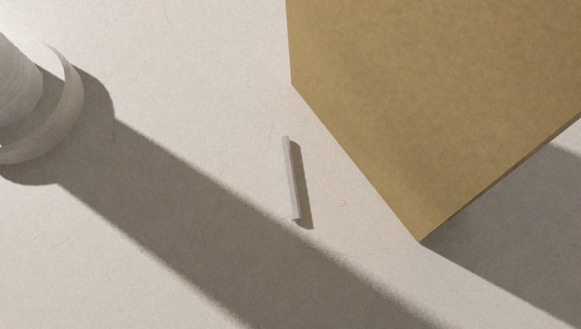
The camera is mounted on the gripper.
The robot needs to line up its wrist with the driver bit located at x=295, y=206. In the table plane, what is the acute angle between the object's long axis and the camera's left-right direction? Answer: 82°
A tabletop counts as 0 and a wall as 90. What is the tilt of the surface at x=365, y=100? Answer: 90°
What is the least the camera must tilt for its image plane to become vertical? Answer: 69°
